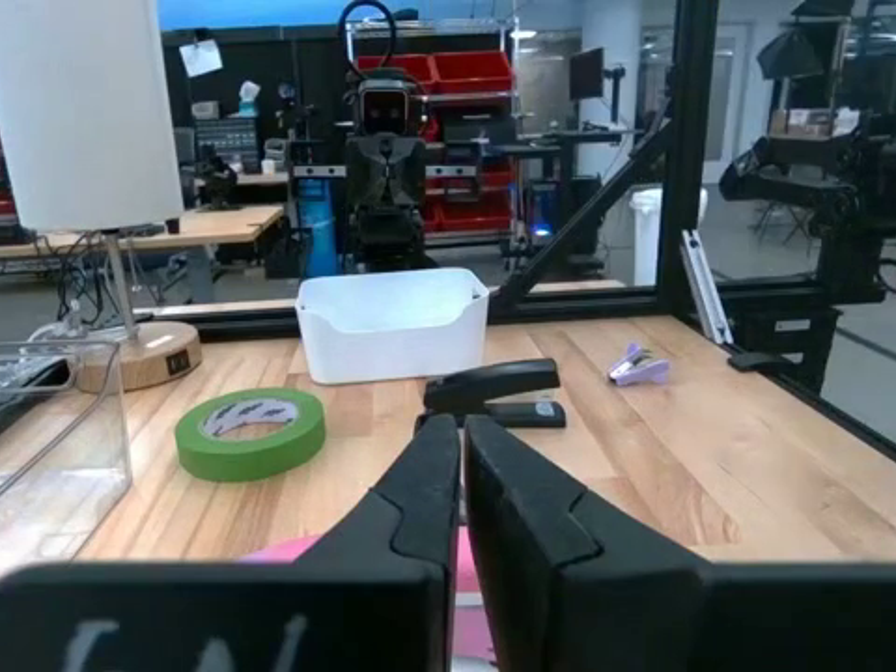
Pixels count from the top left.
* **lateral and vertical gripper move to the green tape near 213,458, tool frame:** Left by 16 cm; down by 18 cm
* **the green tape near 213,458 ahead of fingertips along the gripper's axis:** 30 cm
